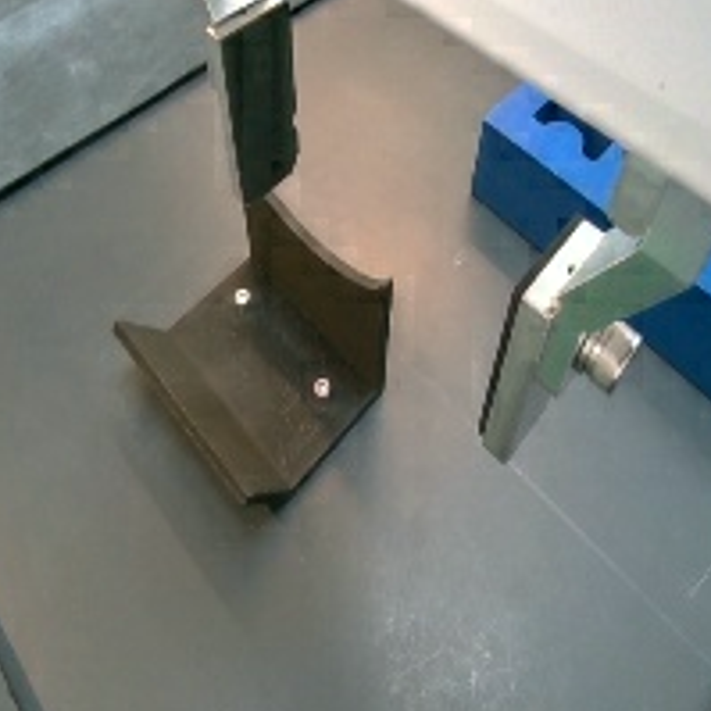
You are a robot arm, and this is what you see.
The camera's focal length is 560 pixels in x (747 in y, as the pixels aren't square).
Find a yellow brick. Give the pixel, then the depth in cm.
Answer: not found
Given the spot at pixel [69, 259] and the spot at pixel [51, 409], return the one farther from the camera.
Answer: the spot at pixel [69, 259]
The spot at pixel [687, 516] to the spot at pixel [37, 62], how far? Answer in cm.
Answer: 50.4 cm
